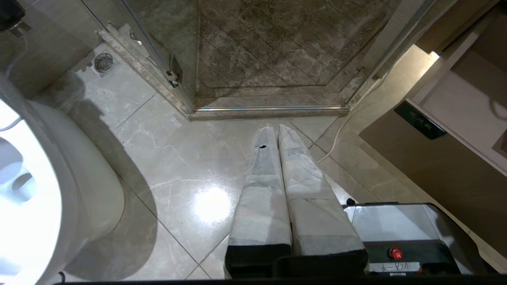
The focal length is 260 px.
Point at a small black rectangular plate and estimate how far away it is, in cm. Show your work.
Pixel: (405, 110)
Edge pixels: (398, 105), (439, 136)
Size in pixels = √((439 − 398)² + (136 − 105)²) = 51 px
Physical size ≈ 9.6 cm
Distance from the camera = focal length × physical size ÷ size in pixels = 260 × 9.6 ÷ 51 = 48.9 cm
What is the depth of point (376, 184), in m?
0.912
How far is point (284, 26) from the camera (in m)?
1.048
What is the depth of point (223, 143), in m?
0.954
